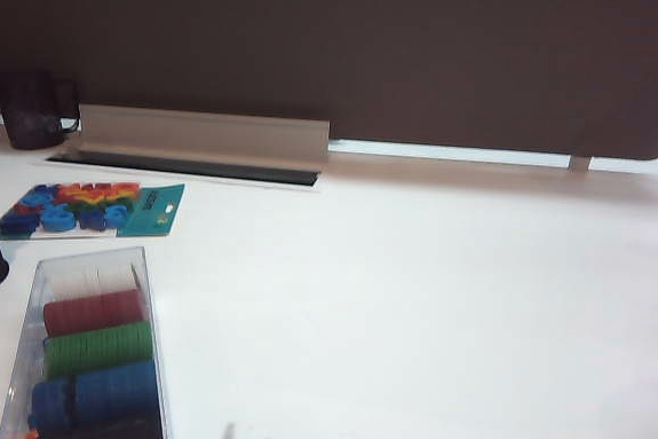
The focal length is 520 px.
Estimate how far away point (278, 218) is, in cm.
54.3
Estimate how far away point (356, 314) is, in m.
0.39
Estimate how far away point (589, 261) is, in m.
0.47
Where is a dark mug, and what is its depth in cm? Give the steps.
Position in the image: (25, 92)
Edge pixels: (33, 70), (41, 146)
Size in pixels = sqrt((41 - 33)^2 + (146 - 70)^2) = 76 px
Real size ≈ 10.4 cm
Depth = focal length * real size / size in pixels = 520 * 10.4 / 76 = 71.2 cm
